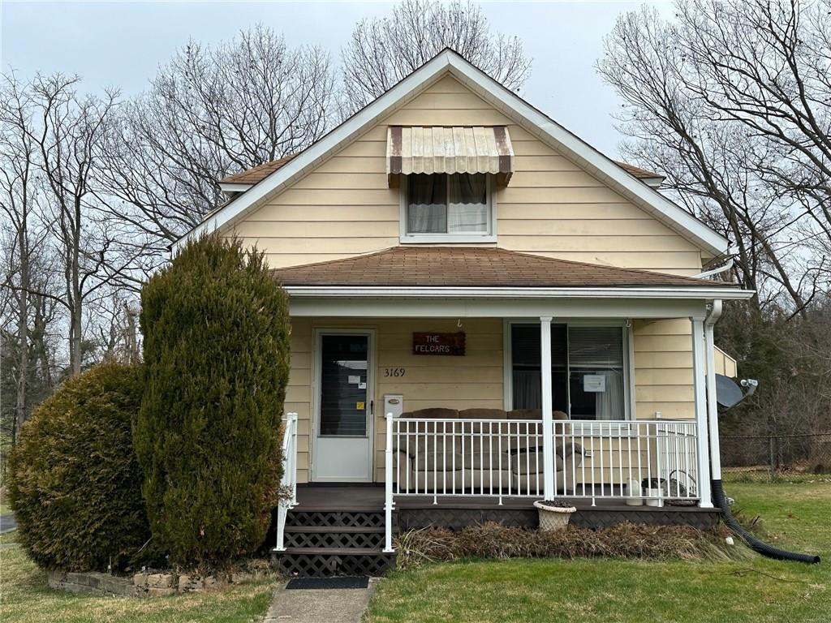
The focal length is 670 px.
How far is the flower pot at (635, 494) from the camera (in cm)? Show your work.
Edges: (634, 479), (634, 506)
True size: about 30.8 cm
Size in the image = 506 - 479 = 27 px
Depth = focal length * true size / size in the image = 670 * 30.8 / 27 = 764.3 cm
